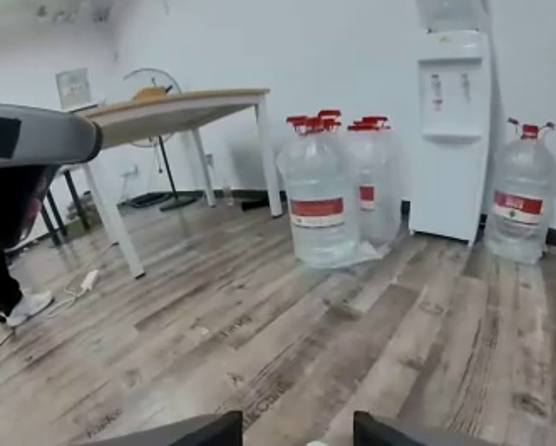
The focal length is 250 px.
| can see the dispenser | Yes. |
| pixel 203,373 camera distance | 49.7 cm. |
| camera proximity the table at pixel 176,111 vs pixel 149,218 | The table at pixel 176,111. |
